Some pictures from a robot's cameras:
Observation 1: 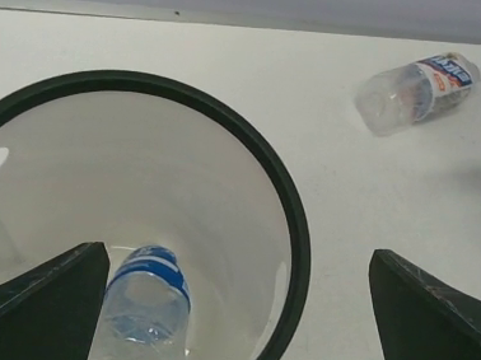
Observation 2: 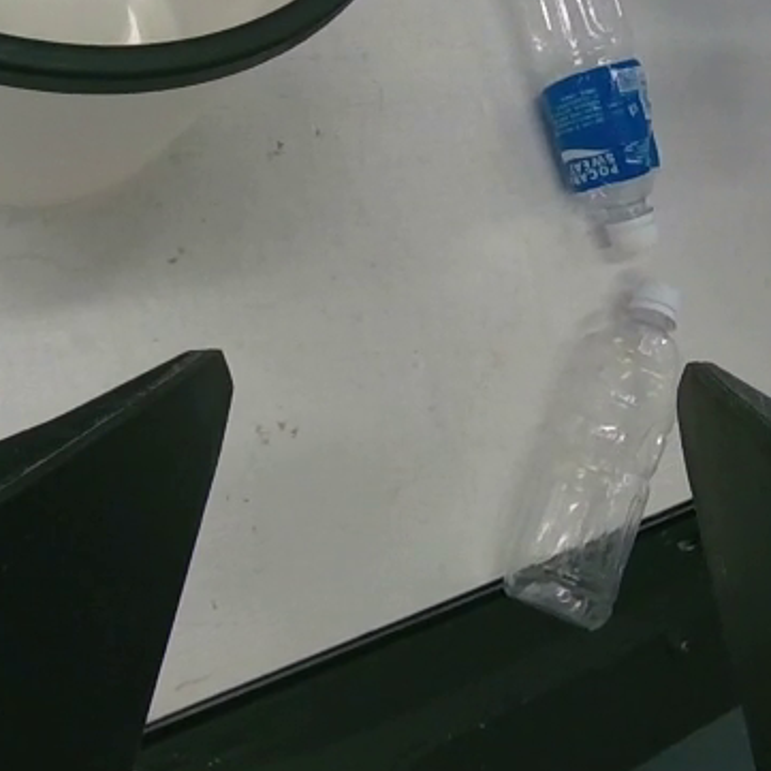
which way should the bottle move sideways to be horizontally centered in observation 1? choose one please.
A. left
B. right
A
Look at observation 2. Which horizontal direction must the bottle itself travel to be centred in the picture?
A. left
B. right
A
